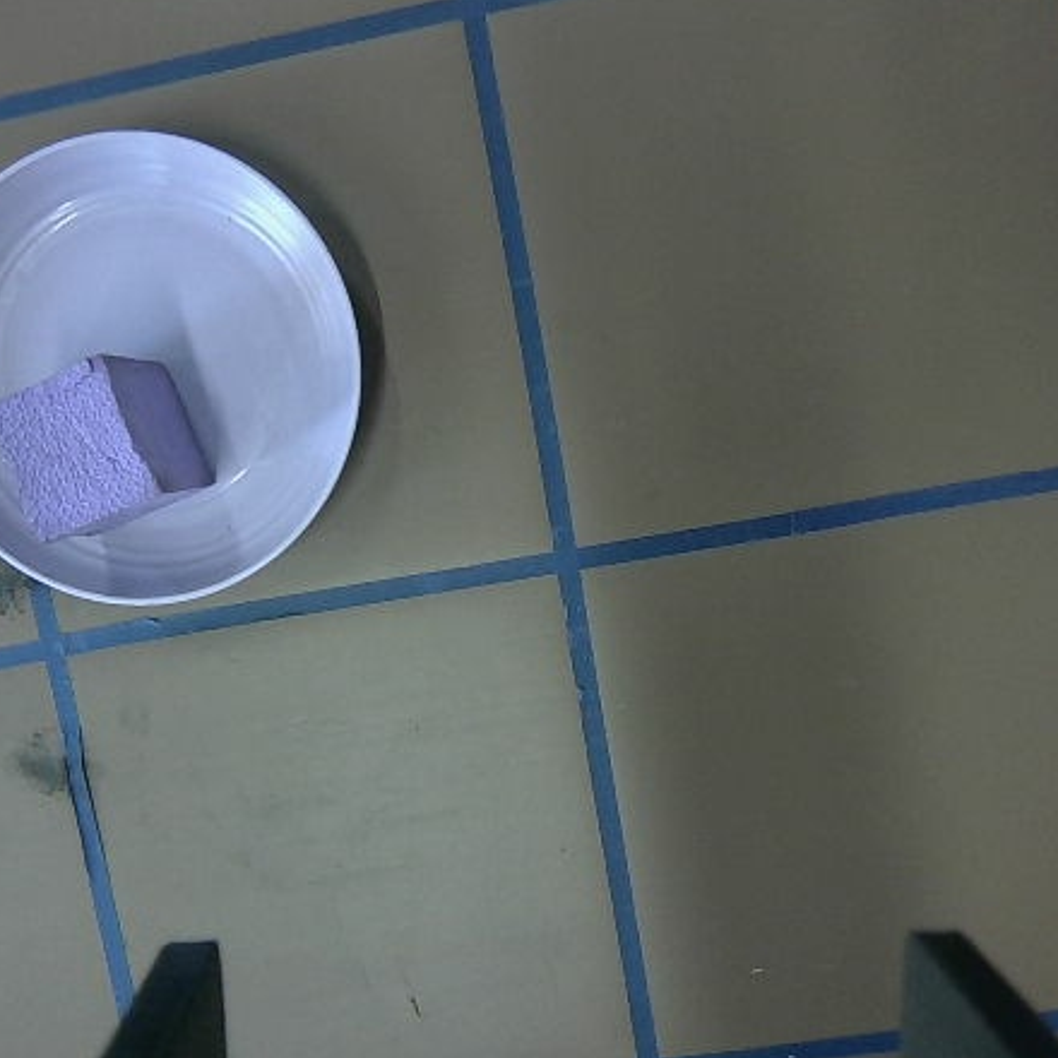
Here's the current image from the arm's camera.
Prompt: Would you mind estimating how wide the purple block seen at [102, 450] is?
Response: Something like 74mm.

Prompt: What depth does the camera see the purple block seen at [102, 450] at?
Response: Looks like 429mm.

